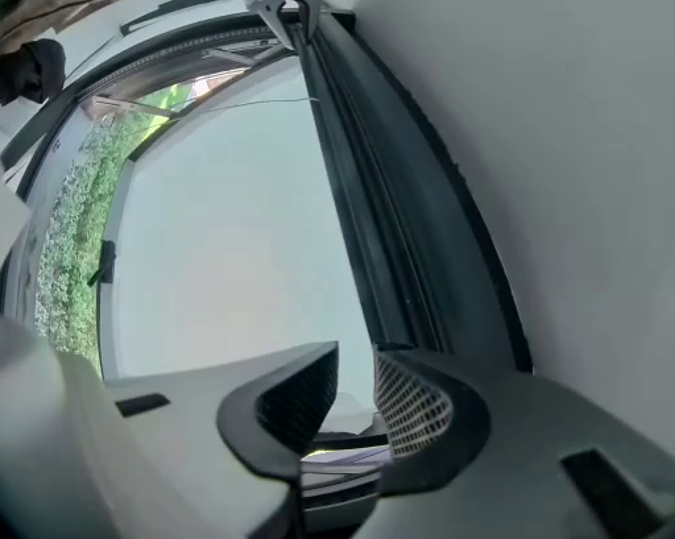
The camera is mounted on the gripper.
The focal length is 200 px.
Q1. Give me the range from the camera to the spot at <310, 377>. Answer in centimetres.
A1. 8.5

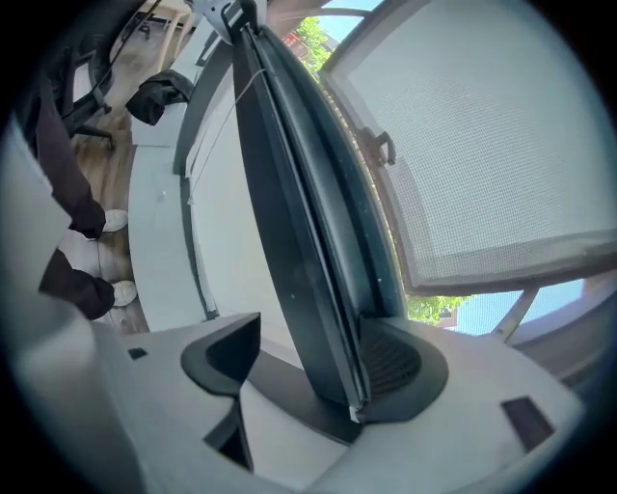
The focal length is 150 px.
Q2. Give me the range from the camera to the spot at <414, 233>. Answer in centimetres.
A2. 32.0

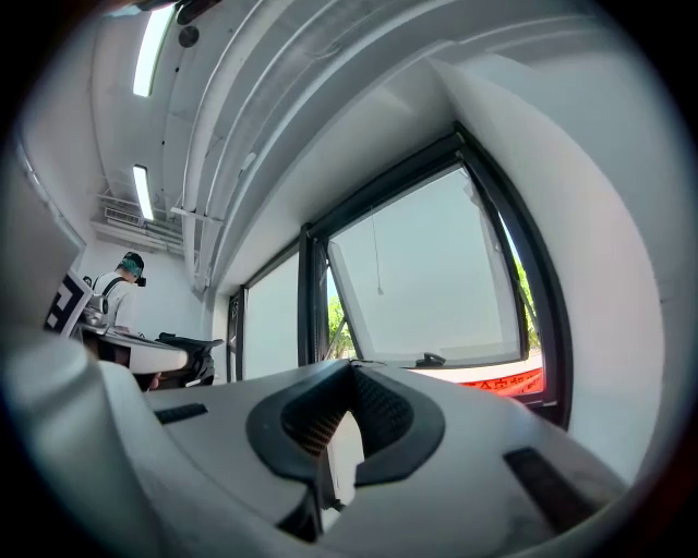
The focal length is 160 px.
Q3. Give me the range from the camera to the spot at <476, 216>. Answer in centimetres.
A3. 51.4

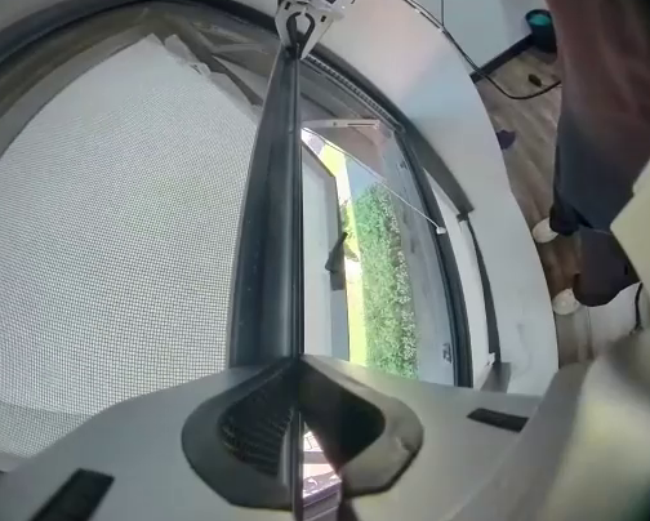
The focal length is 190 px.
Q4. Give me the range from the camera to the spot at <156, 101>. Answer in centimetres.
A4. 22.3

